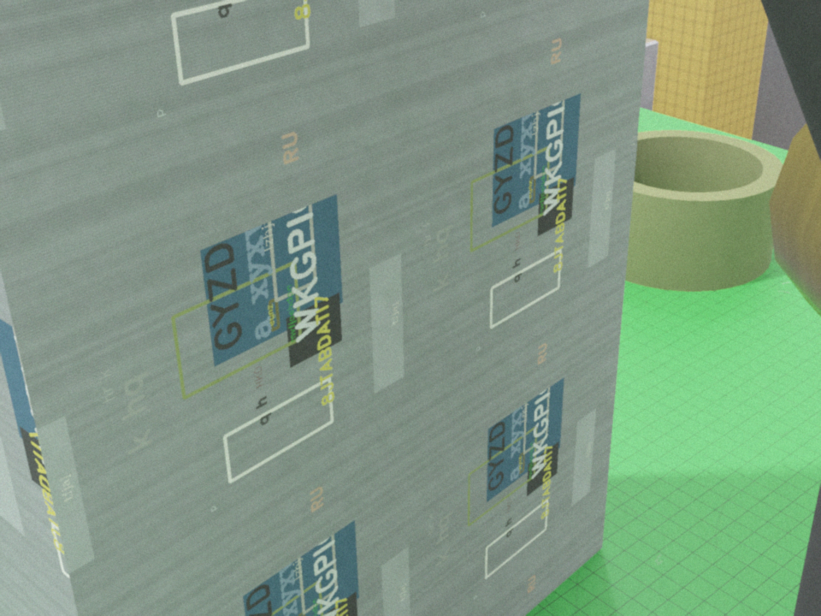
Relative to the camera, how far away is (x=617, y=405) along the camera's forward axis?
0.451m

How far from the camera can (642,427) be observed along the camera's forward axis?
1.436 feet

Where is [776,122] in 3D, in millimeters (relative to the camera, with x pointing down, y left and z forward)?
(-517, -1020, 3066)

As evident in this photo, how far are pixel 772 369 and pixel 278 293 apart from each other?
31.4 cm

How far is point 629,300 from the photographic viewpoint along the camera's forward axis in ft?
1.736

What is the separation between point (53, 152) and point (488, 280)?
127mm

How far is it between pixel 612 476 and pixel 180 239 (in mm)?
255

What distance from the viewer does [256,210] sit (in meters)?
0.208

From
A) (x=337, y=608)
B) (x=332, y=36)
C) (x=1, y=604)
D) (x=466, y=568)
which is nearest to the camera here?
(x=332, y=36)

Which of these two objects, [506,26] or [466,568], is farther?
[466,568]

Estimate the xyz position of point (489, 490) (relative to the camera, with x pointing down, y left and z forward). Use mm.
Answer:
(51, -22, 306)

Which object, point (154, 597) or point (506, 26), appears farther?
point (506, 26)

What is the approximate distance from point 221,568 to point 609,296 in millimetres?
144

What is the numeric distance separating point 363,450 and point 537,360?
0.221 ft

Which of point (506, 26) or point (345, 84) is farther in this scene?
point (506, 26)

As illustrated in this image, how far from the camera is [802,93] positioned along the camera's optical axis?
159mm

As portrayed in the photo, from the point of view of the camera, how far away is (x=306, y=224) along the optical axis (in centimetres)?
21.9

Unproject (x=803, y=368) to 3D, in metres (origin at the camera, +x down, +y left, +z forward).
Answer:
(0.026, -0.169, 0.473)

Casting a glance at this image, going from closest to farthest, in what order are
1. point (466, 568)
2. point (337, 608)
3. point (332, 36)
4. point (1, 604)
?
point (332, 36) < point (1, 604) < point (337, 608) < point (466, 568)

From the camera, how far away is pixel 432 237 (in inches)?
9.85

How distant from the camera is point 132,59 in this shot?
0.582 feet

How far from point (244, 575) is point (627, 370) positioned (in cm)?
27.0

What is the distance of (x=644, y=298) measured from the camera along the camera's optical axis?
1.742 feet
